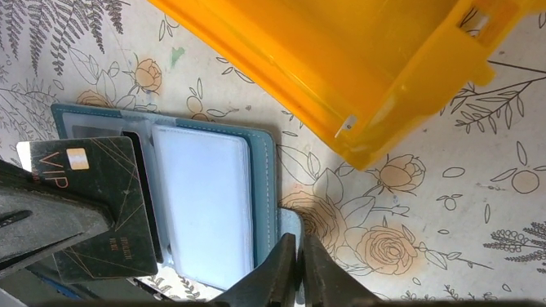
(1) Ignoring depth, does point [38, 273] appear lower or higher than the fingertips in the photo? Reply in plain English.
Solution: In the photo, point [38, 273] appears lower than the fingertips.
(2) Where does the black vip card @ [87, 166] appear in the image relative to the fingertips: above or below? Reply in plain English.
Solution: The black vip card @ [87, 166] appears above the fingertips in the image.
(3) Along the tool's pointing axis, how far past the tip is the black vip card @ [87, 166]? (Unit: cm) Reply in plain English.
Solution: In the pointing direction, the distance still to close between the jaws and the black vip card @ [87, 166] is 4.8 cm.
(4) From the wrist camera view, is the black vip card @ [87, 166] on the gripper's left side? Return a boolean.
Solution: true
